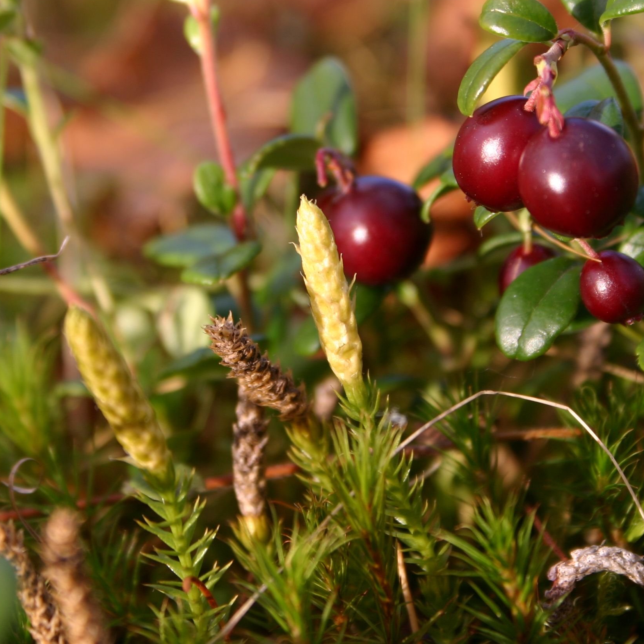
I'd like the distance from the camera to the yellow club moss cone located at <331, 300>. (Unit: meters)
0.087 m
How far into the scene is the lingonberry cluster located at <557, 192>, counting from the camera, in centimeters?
8.1 cm
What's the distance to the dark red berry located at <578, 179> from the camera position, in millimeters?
81 mm
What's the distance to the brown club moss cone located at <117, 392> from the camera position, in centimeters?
8.4 cm
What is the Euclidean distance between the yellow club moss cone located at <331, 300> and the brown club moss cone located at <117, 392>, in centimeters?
1.8 cm
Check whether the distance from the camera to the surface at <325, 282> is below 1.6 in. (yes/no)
No
